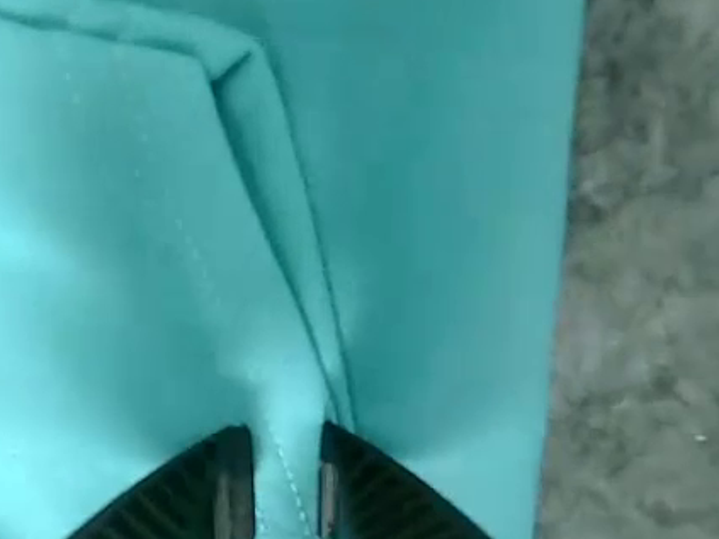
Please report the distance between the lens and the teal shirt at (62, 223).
11.0 centimeters

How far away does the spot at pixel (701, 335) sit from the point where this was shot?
13.4 centimeters

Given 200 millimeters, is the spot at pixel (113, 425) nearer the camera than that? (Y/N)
Y

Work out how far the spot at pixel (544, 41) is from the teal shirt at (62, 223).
7.2 centimeters

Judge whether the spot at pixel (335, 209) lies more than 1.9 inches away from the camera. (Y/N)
Y

